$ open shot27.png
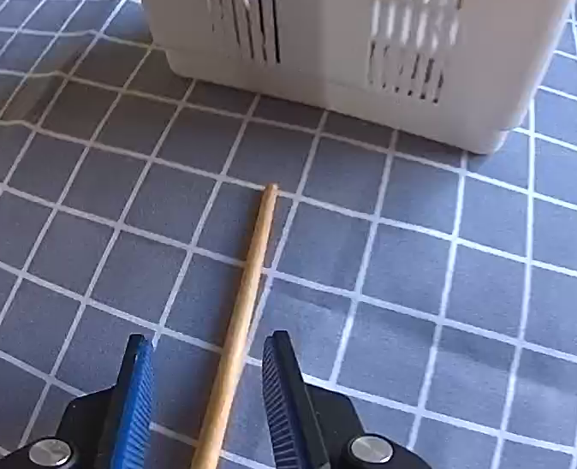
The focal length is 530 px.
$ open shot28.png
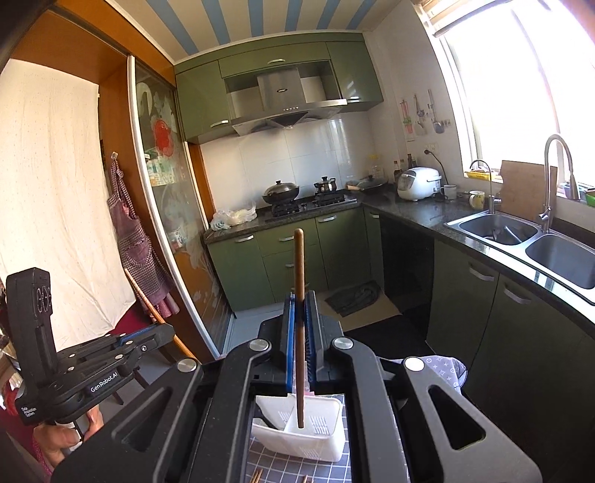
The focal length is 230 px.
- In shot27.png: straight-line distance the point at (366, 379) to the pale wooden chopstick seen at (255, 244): 5.2 centimeters
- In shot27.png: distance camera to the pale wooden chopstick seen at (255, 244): 16.0 centimeters
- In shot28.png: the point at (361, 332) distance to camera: 149.1 centimeters
